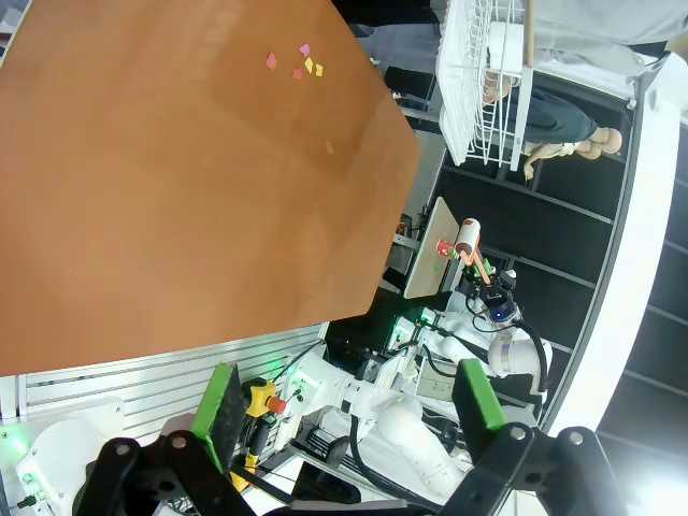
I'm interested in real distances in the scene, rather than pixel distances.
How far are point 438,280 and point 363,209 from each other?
5.468ft

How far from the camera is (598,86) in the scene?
279.9cm

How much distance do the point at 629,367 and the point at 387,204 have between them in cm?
316.3

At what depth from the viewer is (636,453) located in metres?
2.695

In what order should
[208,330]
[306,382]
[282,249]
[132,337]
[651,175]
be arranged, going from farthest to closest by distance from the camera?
[651,175], [306,382], [282,249], [208,330], [132,337]

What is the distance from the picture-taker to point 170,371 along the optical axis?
63.8cm

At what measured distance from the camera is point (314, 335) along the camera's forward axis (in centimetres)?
119.9

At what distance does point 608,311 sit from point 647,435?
56.00 inches

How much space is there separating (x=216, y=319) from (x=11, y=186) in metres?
0.387

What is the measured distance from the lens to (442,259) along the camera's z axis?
247.9 cm

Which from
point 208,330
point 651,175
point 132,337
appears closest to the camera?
point 132,337

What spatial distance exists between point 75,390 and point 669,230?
398.7 cm

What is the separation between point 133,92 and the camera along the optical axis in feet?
1.057

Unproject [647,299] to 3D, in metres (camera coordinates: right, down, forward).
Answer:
(2.625, 0.307, 2.632)

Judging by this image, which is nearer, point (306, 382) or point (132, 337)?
point (132, 337)

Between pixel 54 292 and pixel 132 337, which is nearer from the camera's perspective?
pixel 54 292

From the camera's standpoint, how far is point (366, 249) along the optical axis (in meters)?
1.110

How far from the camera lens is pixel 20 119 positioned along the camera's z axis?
0.737 feet

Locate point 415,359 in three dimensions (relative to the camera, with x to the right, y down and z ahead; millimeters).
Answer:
(528, 705, 2781)

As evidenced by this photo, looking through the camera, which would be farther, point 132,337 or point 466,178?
point 466,178

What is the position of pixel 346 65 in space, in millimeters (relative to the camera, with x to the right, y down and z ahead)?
(5, -368, 659)

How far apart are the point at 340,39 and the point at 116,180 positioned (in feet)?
1.529

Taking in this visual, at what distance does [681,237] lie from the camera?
256.8cm
